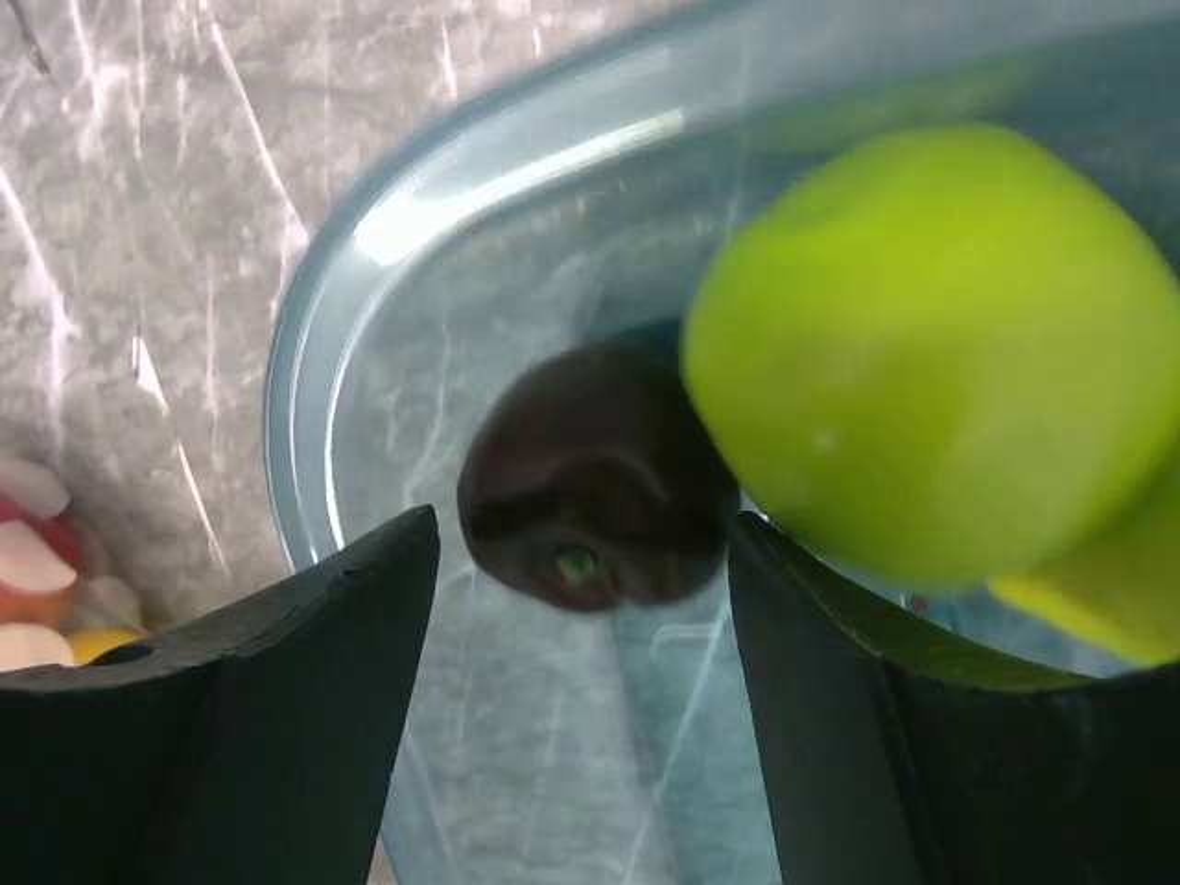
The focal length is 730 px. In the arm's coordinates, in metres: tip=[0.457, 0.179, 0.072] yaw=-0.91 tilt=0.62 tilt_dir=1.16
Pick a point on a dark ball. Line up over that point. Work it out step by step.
Dark ball: at (590, 496)
Spot straight below the gripper: (578, 528)
Gap right in the image: about 0.005 m
Gap up in the image: about 0.010 m
Image right, in the arm's axes = (cos(yaw), sin(yaw)) = (cos(-0.91), sin(-0.91)) = (0.614, -0.790)
Image up, in the arm's axes = (-sin(yaw), cos(yaw)) = (0.790, 0.614)
Move = gap right * image right + gap up * image up = 0.005 * (0.614, -0.790) + 0.010 * (0.790, 0.614) = (0.011, 0.002) m
New position = tip + move = (0.457, 0.179) + (0.011, 0.002) = (0.468, 0.181) m
Length of the move = sqrt(0.011^2 + 0.002^2) = 0.011 m
Lined up before moving (within 0.02 m)? 0.011 < 0.02, so yes
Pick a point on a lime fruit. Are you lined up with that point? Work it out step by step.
Lime fruit: at (932, 351)
Spot straight below the gripper: (578, 528)
Gap right in the image: about 0.060 m
Gap up in the image: about 0.045 m
Image right, in the arm's axes = (cos(yaw), sin(yaw)) = (cos(-0.91), sin(-0.91)) = (0.614, -0.790)
Image up, in the arm's axes = (-sin(yaw), cos(yaw)) = (0.790, 0.614)
Move = gap right * image right + gap up * image up = 0.060 * (0.614, -0.790) + 0.045 * (0.790, 0.614) = (0.072, -0.020) m
New position = tip + move = (0.457, 0.179) + (0.072, -0.020) = (0.529, 0.159) m
Length of the move = sqrt(0.072^2 + (-0.020)^2) = 0.075 m
Lined up (within 0.02 m)? 0.075 >= 0.02, so no
